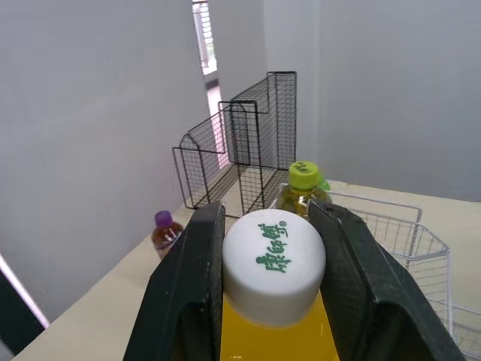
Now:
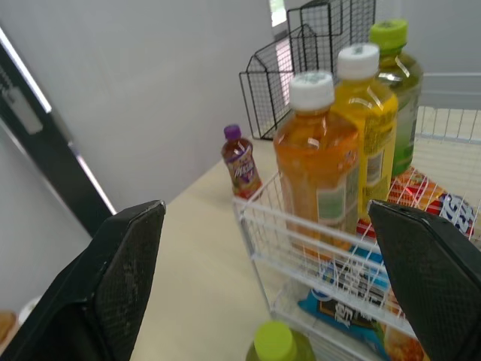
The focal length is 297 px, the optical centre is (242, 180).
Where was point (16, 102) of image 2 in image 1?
out of view
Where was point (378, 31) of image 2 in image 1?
[295, 174]
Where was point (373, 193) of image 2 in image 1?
hidden
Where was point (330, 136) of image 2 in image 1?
hidden
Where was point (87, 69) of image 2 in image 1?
[3, 142]
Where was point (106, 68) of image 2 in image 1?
[26, 141]
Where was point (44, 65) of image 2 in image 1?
out of view
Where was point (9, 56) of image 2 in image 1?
out of view
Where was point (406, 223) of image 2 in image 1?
on the gripper
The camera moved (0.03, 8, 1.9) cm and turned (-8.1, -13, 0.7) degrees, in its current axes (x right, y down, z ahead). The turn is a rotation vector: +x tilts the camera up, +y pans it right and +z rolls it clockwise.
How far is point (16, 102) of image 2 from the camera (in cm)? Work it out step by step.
In image 1: out of view, so can't triangulate
Estimated depth: about 52.8 cm
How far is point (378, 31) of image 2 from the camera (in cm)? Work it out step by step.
In image 1: (295, 174)
Lens distortion: small
With the camera's turn undone = (295, 174) rotated by (8.1, 13, -0.7) degrees = (370, 128)
Shift in y = 128 - 31 = 97 px
Pixels from centre = 128 - 180 = -52 px
Depth = (focal length * move down - pixels from centre * move ahead) / shift = (297 * 8 - (-52) * 1.9) / 97 = (2376 - (-98.8)) / 97 = 2474.8 / 97 = 25.5 cm
